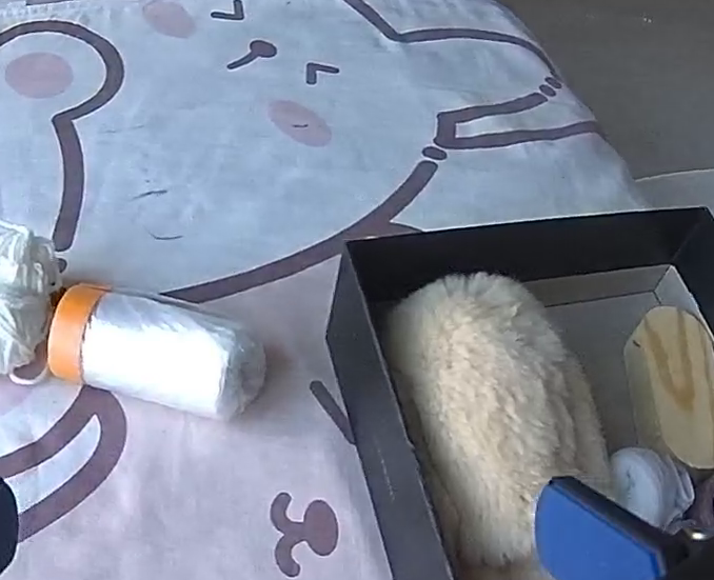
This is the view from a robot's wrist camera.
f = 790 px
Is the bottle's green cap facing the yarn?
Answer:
The cap facing the yarn is orange, not green.
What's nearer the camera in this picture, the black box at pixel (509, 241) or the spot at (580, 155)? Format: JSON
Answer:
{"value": "black box at pixel (509, 241)"}
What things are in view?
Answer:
White yarn, a capped bottle, an open box, a fluffy cream item, a wooden piece, a white bundle, a cartoon-print cloth and a blue-tipped gripper
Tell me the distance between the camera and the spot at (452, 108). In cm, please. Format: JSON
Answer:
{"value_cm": 49.9}
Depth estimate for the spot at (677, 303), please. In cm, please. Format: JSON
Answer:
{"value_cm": 40.5}
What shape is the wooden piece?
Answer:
Oval, with rounded ends
